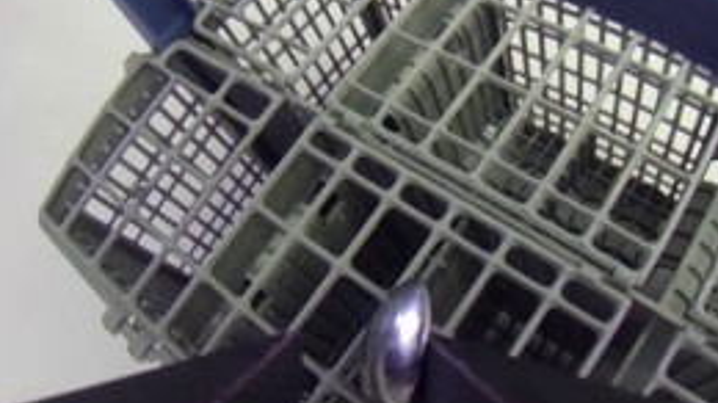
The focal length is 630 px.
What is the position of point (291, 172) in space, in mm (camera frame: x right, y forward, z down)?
(-17, 156, -7)

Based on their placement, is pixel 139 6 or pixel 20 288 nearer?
pixel 139 6

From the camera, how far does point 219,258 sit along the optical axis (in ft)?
0.492

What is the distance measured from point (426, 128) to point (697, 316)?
0.247ft

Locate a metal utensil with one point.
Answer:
(399, 338)

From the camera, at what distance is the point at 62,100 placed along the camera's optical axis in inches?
14.76

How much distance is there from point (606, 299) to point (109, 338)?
0.821 feet

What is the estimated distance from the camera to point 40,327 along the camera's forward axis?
0.308m

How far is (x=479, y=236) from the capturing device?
139 millimetres

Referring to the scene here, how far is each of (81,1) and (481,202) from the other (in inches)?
15.34

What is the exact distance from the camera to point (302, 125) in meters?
0.163

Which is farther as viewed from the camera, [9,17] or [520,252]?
[9,17]

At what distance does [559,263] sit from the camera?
125 mm

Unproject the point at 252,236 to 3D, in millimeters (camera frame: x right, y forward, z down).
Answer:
(-27, 157, 9)

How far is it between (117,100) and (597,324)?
0.147 meters

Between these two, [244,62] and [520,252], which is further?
[244,62]

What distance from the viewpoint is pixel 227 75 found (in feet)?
0.561

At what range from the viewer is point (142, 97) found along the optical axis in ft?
0.590
